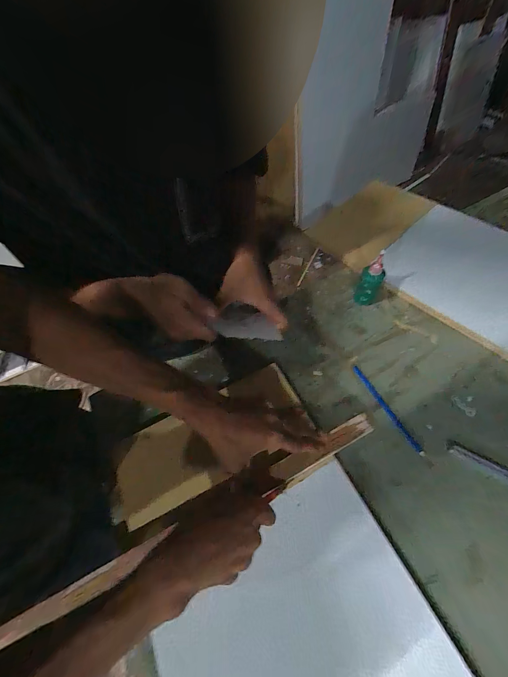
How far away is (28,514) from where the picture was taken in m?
0.36

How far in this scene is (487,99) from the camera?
183.4cm

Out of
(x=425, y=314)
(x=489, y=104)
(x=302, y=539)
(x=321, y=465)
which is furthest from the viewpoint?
(x=489, y=104)

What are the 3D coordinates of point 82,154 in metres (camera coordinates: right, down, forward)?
(-0.150, -0.161, 0.232)

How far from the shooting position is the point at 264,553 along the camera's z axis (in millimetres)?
343

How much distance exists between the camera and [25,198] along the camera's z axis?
0.859ft

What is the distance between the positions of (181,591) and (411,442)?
0.36 metres

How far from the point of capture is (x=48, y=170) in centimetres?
24.4

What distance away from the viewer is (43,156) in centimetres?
23.3

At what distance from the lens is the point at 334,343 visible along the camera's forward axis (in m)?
0.50

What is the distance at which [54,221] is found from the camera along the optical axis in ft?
0.94

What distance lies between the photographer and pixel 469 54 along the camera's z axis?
172.8 centimetres

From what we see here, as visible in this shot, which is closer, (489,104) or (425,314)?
(425,314)

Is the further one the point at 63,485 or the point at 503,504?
the point at 63,485

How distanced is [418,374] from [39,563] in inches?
24.53

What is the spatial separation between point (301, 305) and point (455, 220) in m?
0.38

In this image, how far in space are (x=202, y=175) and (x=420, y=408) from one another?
1.490 feet

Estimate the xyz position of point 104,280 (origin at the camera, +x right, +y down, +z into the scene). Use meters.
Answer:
(-0.200, -0.077, 0.353)

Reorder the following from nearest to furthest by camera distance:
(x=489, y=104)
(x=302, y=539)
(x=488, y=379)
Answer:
1. (x=302, y=539)
2. (x=488, y=379)
3. (x=489, y=104)

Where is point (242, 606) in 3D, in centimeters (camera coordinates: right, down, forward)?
(-1.4, 33.0, 32.5)

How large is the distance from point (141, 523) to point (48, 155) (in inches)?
17.31

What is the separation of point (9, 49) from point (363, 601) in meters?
0.58
